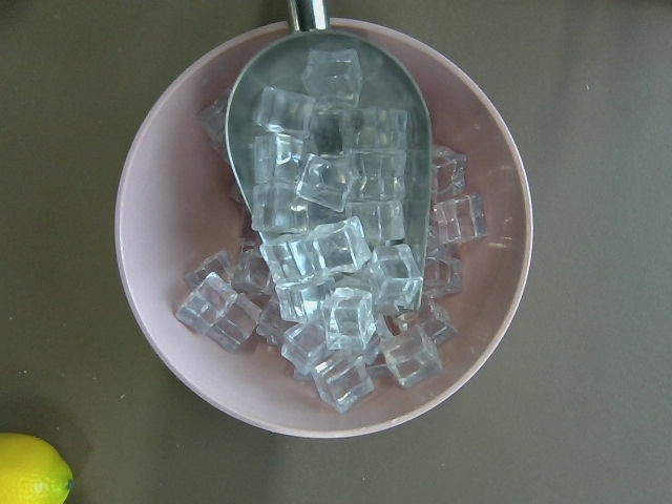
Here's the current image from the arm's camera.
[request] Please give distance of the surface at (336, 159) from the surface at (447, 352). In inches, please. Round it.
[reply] 5 in or so.
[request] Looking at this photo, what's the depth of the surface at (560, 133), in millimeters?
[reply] Depth: 318 mm.
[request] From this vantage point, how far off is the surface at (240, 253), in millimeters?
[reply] Estimated at 305 mm.
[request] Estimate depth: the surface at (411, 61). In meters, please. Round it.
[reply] Roughly 0.24 m from the viewpoint.
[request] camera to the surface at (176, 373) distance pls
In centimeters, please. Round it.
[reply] The camera is 24 cm from the surface at (176, 373).
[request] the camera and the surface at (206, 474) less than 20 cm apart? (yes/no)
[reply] no
